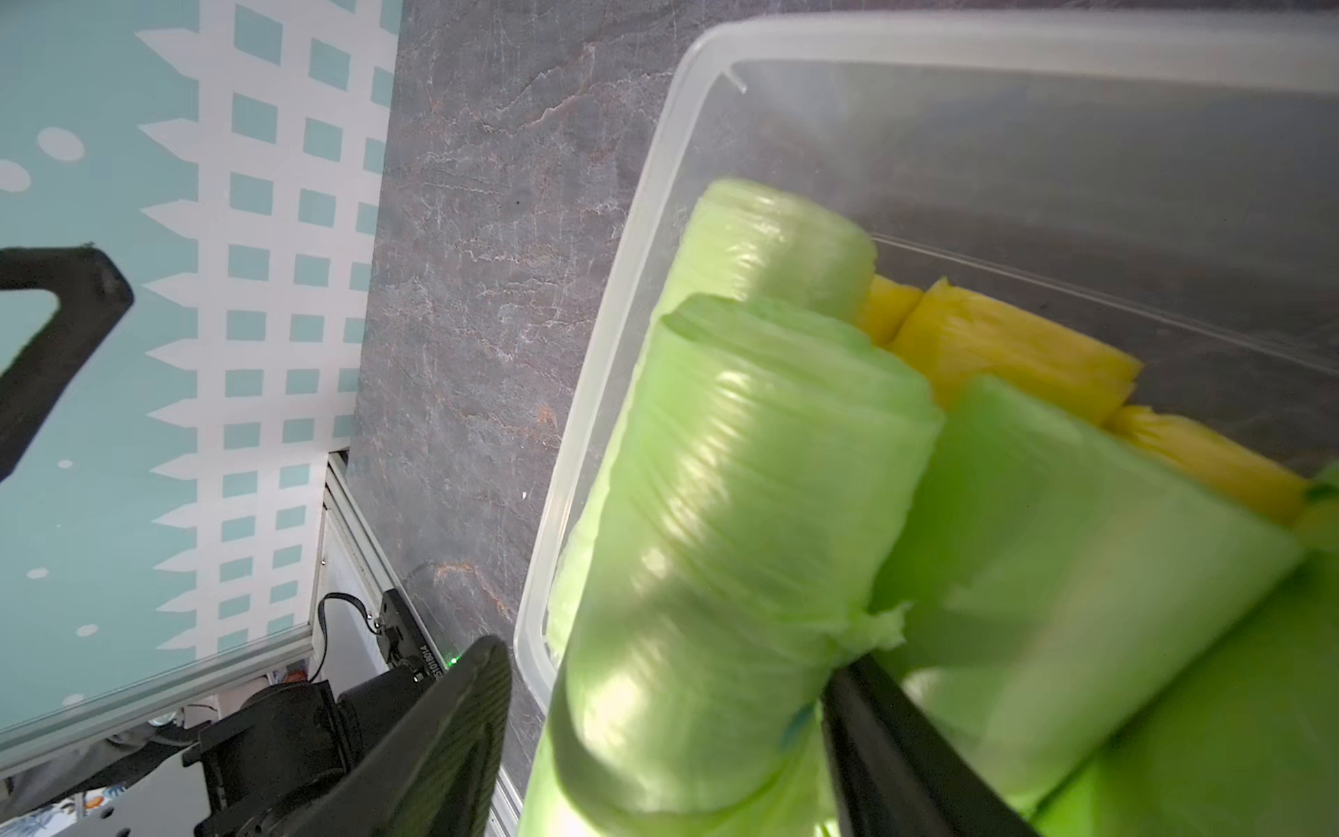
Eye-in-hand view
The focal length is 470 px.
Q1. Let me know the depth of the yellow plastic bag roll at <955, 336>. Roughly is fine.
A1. 12 centimeters

